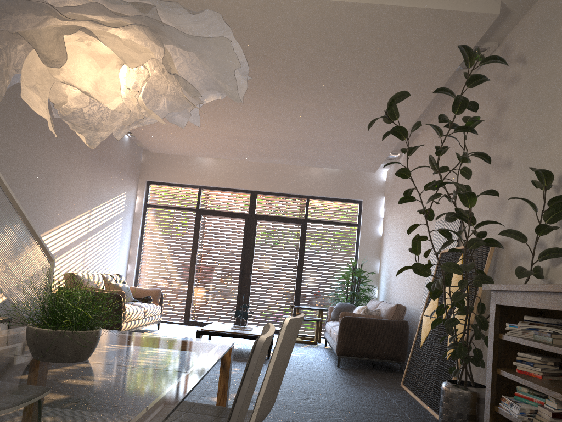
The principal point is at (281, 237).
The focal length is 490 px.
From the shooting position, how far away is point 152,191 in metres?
10.3

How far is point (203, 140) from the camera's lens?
867cm

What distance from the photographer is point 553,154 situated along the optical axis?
3.53 metres

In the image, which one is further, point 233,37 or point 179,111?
point 179,111

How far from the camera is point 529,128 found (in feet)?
12.9

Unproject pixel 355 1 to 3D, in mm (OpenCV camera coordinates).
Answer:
(625, -1965, 4053)

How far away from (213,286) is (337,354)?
13.9 ft

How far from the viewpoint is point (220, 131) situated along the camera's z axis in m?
8.02

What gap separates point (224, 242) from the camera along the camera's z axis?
10203mm

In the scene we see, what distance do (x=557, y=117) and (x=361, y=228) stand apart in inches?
257

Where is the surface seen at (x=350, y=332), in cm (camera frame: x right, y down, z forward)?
(93, 126, 649)

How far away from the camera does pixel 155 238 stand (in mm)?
10227

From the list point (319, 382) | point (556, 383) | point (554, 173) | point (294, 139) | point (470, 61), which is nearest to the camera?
point (556, 383)

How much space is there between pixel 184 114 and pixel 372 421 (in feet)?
9.80

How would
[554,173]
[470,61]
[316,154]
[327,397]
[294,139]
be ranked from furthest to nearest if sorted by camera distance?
[316,154] → [294,139] → [327,397] → [470,61] → [554,173]

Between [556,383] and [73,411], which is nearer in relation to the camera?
[73,411]

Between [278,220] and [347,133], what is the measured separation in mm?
3135

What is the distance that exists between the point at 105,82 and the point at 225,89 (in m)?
0.42

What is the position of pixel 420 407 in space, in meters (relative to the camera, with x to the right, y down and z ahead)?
(1.31, 1.60, 4.58)

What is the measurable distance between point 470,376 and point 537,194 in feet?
4.98

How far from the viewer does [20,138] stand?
18.8 ft

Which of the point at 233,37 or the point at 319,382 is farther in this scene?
the point at 319,382

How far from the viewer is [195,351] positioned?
2091 mm
